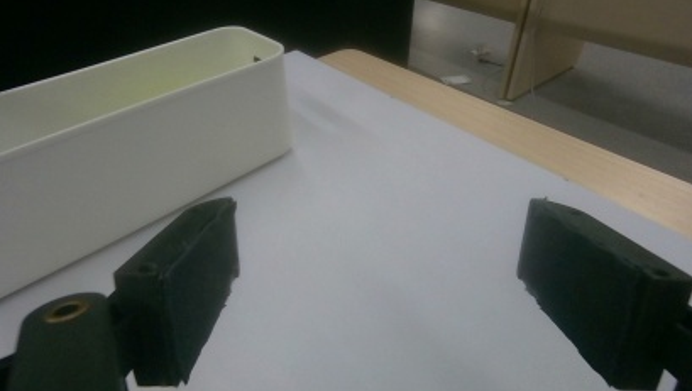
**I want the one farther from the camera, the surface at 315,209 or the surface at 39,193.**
the surface at 315,209

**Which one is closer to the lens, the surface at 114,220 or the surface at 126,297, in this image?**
the surface at 126,297

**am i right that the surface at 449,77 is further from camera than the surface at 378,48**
yes

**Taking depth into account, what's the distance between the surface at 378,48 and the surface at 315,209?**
128 centimeters

